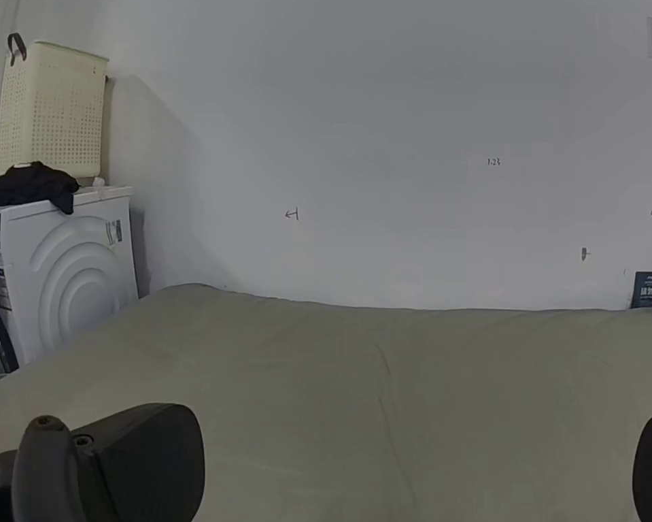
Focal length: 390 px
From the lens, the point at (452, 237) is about 116.2 centimeters away.
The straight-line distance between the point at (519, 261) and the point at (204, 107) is 120.0 centimeters.
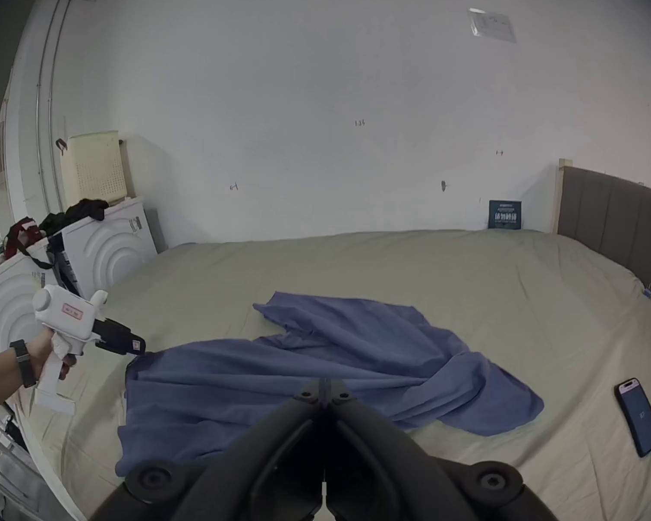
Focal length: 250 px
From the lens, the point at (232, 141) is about 105.2 centimeters away.
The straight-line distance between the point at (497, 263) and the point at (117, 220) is 165.3 centimeters.
